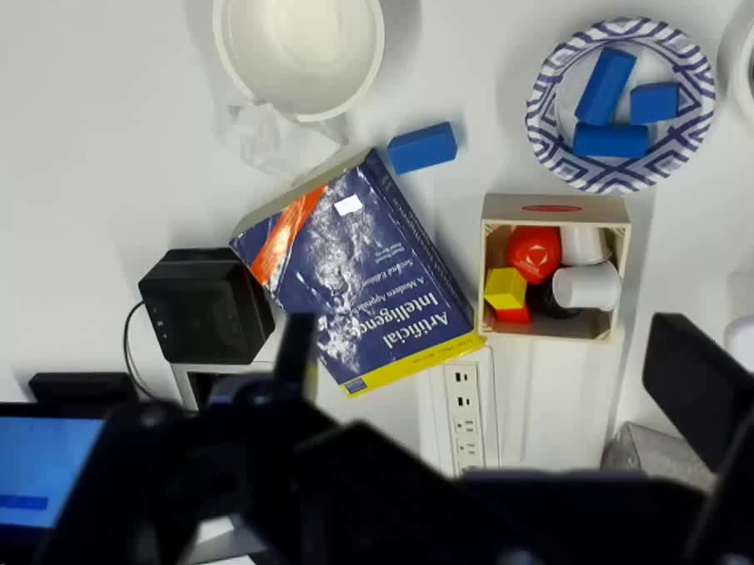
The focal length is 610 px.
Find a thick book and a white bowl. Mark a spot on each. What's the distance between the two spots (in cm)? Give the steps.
Thick book: at (360, 274), depth ≈ 63.8 cm
White bowl: at (300, 32), depth ≈ 57.5 cm
Difference in the image plane ≈ 23.6 cm
Depth difference = 63.8 − 57.5 = 6.3 cm
Total distance = √(difference in the image plane² + depth difference²) = √(23.6² + 6.3²) = 24.4 cm
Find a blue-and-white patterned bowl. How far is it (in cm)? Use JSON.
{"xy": [544, 123], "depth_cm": 55.8}
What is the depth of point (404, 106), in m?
0.601
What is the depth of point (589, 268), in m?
0.585
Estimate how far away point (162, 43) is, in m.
0.601
